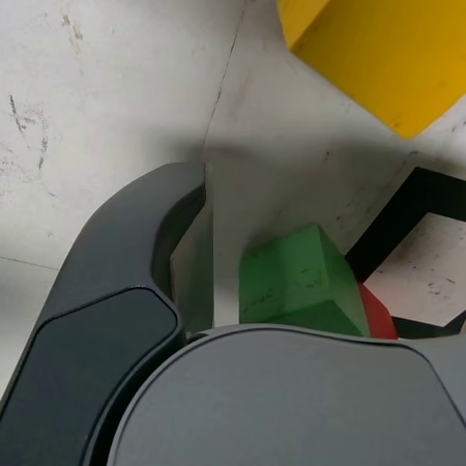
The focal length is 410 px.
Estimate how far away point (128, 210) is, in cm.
9.5
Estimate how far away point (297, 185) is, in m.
0.161
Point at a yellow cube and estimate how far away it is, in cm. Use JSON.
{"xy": [413, 36], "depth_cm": 8.4}
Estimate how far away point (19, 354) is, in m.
0.272
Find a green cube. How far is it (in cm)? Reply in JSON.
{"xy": [299, 285], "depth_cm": 15.3}
